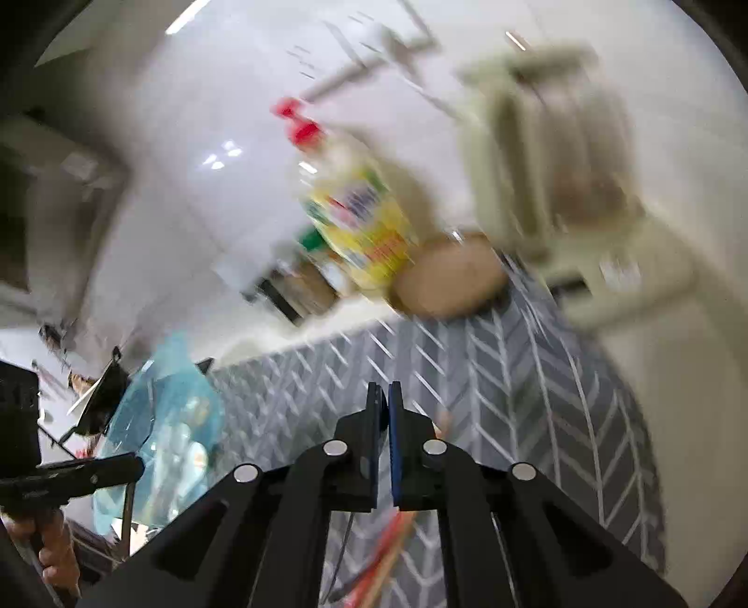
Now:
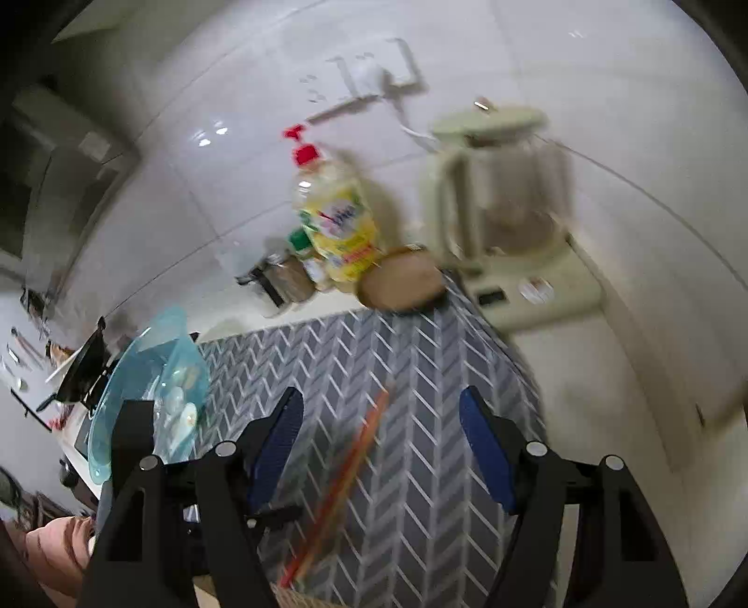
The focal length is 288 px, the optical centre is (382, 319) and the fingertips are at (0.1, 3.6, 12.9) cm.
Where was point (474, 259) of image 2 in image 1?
[539, 237]
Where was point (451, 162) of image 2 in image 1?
[498, 107]
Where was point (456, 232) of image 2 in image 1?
[513, 202]
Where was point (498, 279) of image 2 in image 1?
[571, 262]
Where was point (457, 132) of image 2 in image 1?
[499, 67]
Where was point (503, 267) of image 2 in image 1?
[574, 246]
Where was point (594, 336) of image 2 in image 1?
[691, 328]
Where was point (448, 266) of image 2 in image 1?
[509, 248]
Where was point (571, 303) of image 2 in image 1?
[661, 286]
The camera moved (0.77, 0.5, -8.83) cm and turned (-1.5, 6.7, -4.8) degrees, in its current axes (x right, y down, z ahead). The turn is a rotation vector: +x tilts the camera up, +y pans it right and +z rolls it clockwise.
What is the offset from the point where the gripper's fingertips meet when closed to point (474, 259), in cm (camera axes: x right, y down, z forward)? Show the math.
Match in image 1: (539, 237)
Lens distortion: too large to triangulate
Depth ≈ 30.2 cm
Right of the camera ≈ 10.2 cm
Down from the camera ≈ -6.6 cm
From the fingertips = (right, down, depth) - fingertips = (10.2, -6.6, 30.2) - (0.1, 3.6, 12.9) = (10.1, -10.2, 17.3) cm
Between the fingers? no
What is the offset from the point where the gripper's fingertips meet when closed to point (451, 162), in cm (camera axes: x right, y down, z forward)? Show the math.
Match in image 1: (498, 107)
Lens distortion: too large to triangulate
Depth ≈ 22.5 cm
Right of the camera ≈ 6.2 cm
Down from the camera ≈ -14.0 cm
From the fingertips = (right, down, depth) - fingertips = (6.2, -14.0, 22.5) - (0.1, 3.6, 12.9) = (6.1, -17.6, 9.6) cm
Between the fingers? no
